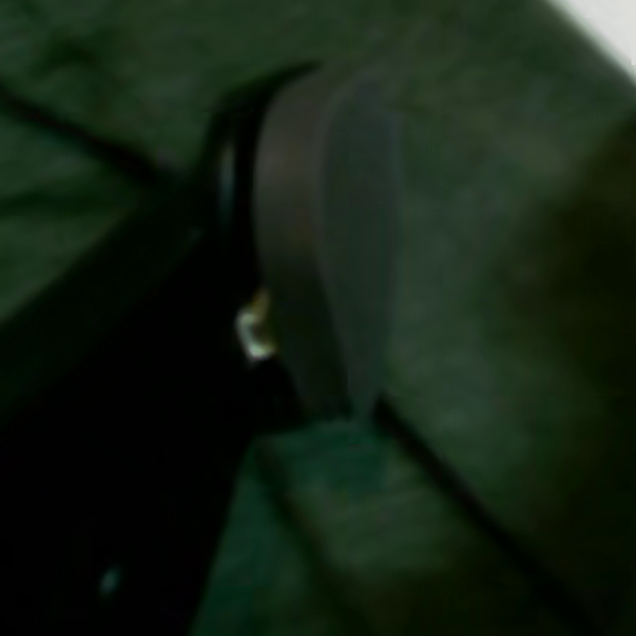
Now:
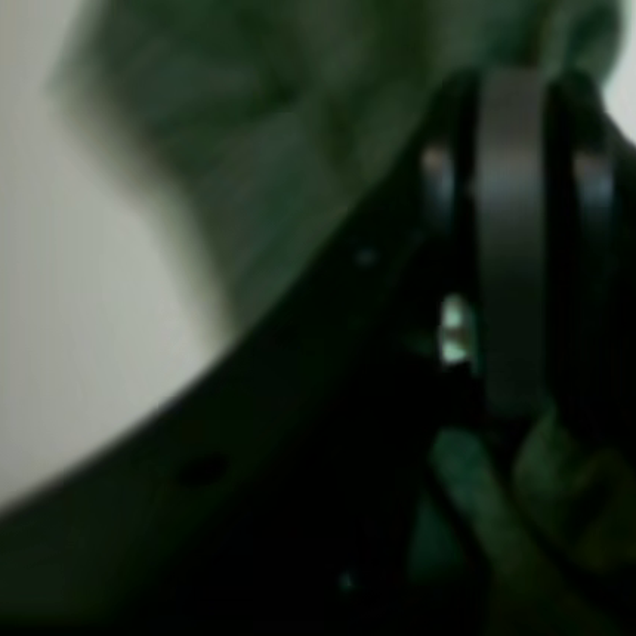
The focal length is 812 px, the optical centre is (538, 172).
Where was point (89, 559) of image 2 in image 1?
on the gripper
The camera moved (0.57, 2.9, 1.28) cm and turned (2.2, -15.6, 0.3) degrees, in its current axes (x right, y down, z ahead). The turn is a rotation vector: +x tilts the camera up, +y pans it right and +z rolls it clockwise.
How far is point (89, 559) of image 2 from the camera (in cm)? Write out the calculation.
Same point in image 1: it moves with the camera, so can't triangulate
Estimated depth ≈ 4.8 cm
